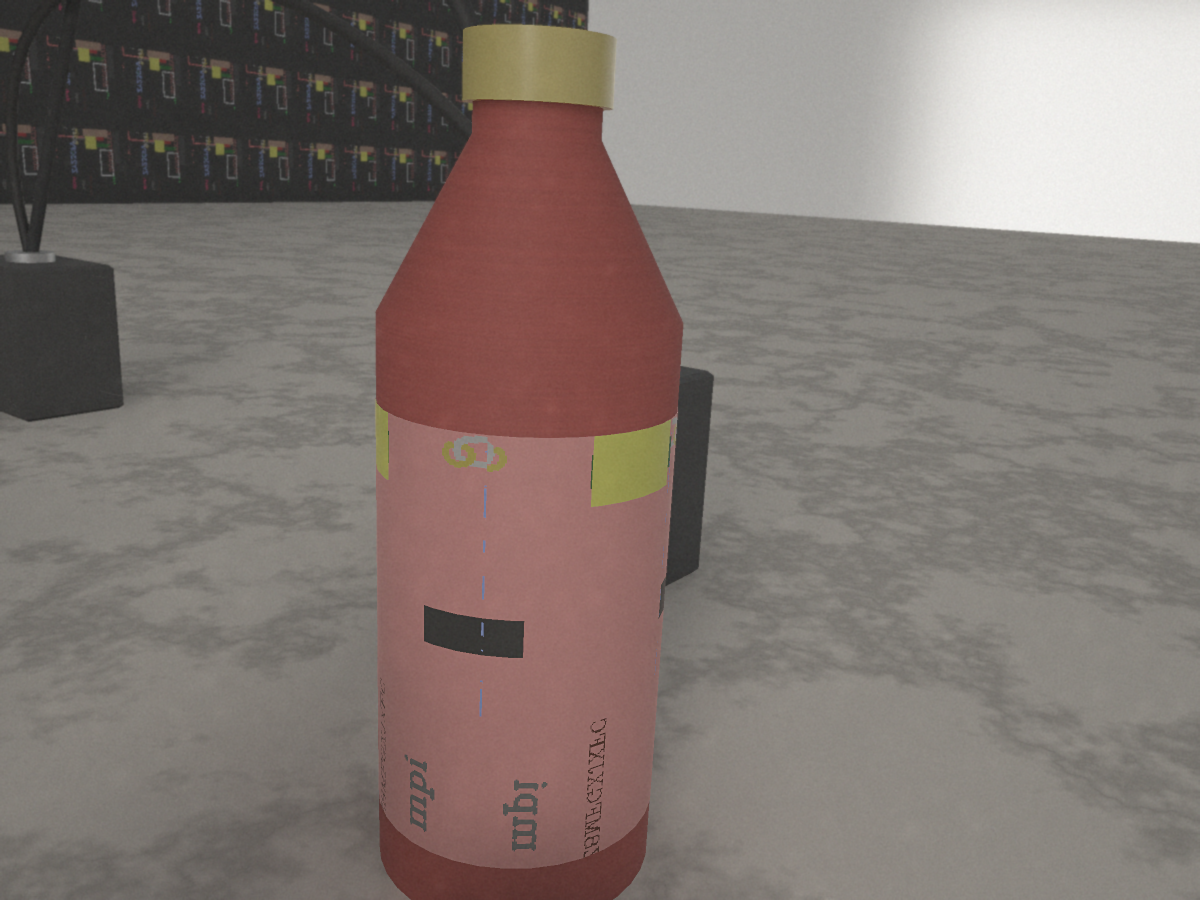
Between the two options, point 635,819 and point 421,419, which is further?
point 635,819

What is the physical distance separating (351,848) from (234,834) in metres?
0.029

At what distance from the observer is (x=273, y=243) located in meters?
1.803

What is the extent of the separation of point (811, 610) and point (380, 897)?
0.687 ft

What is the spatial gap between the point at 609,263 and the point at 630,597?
67 mm

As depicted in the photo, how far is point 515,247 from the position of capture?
189 mm

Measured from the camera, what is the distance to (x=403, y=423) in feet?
0.652

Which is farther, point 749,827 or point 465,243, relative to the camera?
point 749,827

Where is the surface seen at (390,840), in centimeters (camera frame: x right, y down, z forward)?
(-4.7, 8.7, 22.9)

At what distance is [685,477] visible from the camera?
39.4 centimetres

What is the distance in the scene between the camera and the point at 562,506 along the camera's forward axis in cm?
19.5

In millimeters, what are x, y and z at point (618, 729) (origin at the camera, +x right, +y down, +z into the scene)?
(4, 59, 216)

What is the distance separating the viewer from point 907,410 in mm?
737

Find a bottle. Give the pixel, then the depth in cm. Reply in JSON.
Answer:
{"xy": [523, 497], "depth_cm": 19.3}

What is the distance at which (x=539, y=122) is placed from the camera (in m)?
0.193

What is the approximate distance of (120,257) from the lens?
57.41 inches

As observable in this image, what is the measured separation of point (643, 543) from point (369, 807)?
108 mm
